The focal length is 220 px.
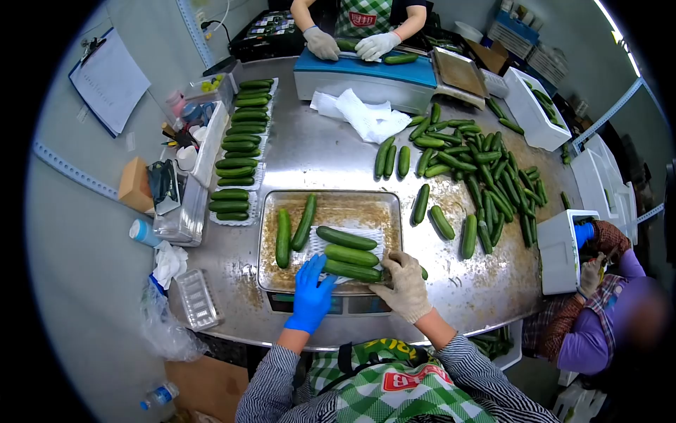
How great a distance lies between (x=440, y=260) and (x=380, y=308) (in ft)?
0.773

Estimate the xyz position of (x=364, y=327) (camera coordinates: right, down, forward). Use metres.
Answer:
(0.031, 0.303, 0.523)

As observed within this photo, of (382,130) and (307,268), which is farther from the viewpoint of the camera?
(382,130)

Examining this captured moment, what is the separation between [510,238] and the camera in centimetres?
63.8

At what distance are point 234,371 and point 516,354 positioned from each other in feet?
3.840

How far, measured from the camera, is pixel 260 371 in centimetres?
29.9

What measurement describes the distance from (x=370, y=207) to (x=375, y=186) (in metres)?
0.164

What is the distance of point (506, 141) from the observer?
79.4 cm

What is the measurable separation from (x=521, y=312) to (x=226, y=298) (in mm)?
1001

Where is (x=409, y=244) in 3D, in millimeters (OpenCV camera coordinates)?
(163, 89, 606)

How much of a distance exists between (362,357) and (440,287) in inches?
12.04

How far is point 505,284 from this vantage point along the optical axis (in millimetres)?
584

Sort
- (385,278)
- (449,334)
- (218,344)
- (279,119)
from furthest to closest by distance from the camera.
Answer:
(279,119) → (218,344) → (385,278) → (449,334)

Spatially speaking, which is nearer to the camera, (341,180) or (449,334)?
(449,334)

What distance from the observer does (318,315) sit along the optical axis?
0.385 metres

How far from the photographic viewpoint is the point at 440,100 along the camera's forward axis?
0.831 meters

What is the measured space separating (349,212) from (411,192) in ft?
0.835

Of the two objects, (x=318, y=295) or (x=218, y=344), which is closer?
(x=318, y=295)

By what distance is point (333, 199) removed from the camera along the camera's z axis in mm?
513

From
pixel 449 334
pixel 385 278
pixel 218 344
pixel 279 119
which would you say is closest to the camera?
pixel 449 334

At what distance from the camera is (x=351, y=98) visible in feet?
2.154

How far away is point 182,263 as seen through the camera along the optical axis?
1.679 ft

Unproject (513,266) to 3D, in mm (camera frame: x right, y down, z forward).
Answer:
(583, 191, 608)
